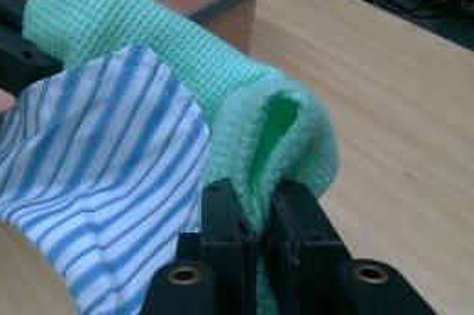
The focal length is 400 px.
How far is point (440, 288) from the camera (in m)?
0.249
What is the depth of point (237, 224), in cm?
8.0
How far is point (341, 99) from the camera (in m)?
0.352
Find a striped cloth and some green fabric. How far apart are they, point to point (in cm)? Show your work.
Striped cloth: at (92, 180), depth ≈ 13.3 cm
Green fabric: at (92, 17), depth ≈ 12.9 cm
Gap across the image ≈ 5.3 cm
Depth gap = 13.3 − 12.9 = 0.4 cm
Distance = √(gap across the image² + depth gap²) = √(5.3² + 0.4²) = 5.3 cm
